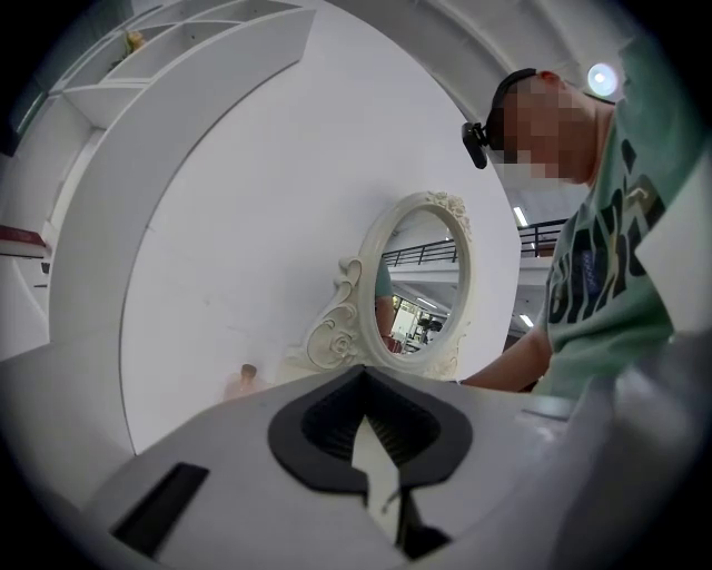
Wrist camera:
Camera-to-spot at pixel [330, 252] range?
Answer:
The camera is separated from the spot at pixel [330, 252] by 46.2 centimeters.
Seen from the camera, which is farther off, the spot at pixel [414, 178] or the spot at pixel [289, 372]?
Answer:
Between the spot at pixel [414, 178] and the spot at pixel [289, 372], the greater distance from the camera belongs to the spot at pixel [414, 178].
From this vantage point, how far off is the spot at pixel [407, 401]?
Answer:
From the lens, the spot at pixel [407, 401] is about 6.2 centimeters away.
